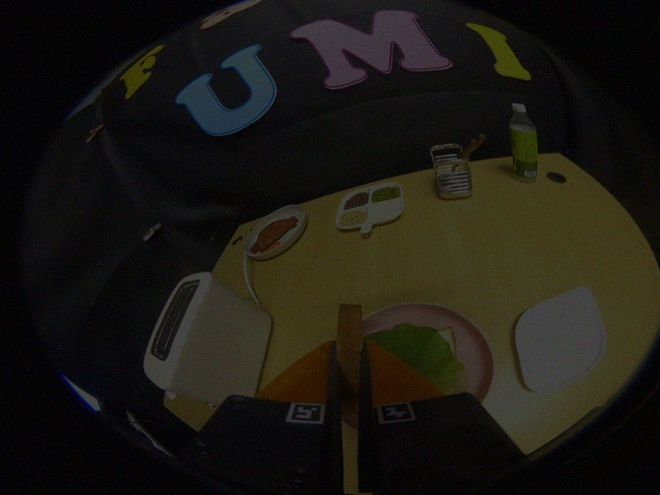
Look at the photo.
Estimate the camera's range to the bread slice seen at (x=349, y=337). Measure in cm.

Looks like 13.3 cm.

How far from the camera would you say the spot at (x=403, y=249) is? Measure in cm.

That's 37.6 cm.

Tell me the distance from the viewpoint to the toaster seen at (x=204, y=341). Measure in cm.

Roughly 23.3 cm from the viewpoint.

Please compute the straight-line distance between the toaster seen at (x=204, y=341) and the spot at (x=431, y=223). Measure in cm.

Somewhere around 43.2 cm.

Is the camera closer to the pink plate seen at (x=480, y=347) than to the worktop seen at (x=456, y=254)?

yep

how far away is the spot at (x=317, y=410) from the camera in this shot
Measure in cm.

It's 6.2 cm away.

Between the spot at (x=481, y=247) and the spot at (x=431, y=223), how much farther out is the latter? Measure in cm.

That's about 9.3 cm.

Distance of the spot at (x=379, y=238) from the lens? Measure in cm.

I'd say 42.5 cm.

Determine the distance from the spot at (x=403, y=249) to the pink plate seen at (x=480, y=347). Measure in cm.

Roughly 22.9 cm in a straight line.

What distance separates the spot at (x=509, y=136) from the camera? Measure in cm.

About 41.9 cm.

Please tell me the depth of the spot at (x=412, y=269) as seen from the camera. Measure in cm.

Close to 33.6 cm.

